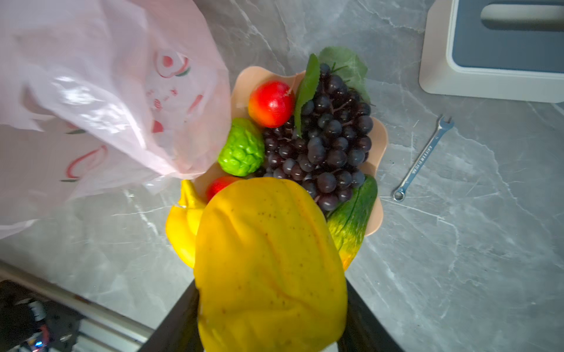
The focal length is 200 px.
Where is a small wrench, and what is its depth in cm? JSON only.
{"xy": [422, 158], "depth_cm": 27.4}
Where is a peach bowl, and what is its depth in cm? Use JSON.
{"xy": [253, 76], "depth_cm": 25.2}
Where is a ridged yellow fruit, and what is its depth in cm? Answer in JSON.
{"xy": [268, 259], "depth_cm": 7.0}
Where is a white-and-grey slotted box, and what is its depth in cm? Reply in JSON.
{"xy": [488, 45], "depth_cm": 21.5}
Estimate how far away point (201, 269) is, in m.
0.075
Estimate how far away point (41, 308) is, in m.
0.372
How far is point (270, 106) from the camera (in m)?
0.215
